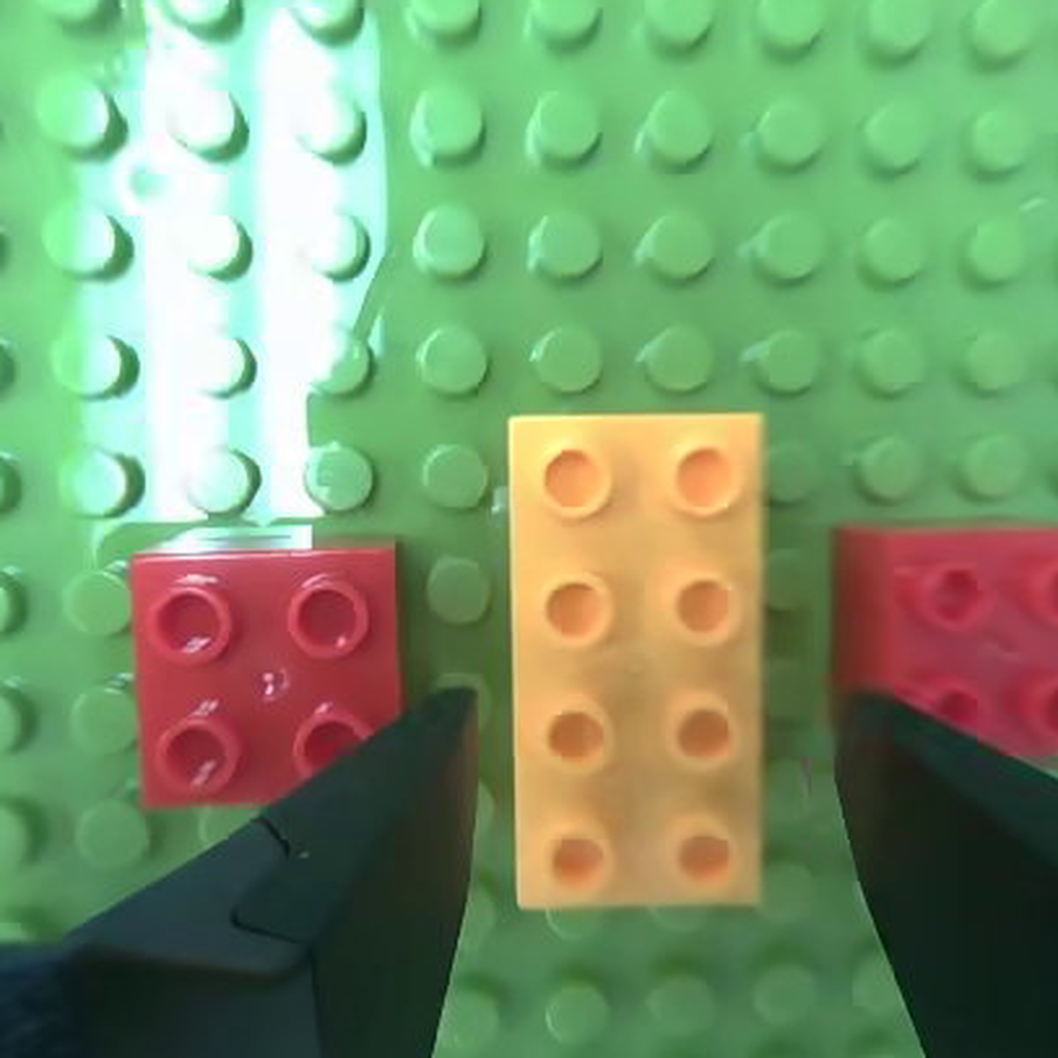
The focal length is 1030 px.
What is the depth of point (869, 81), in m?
0.145
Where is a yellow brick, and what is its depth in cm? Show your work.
Location: (638, 658)
Opposite edges: (635, 414), (635, 905)
Apparent span = 905 - 414 = 491 px
Physical span ~ 6.2 cm
Distance = focal length * physical span / apparent span = 1030 * 6.2 / 491 = 13.0 cm
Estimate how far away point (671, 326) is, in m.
0.146
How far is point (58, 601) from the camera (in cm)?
13.9
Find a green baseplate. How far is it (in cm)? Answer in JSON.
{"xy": [1033, 185], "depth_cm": 15.0}
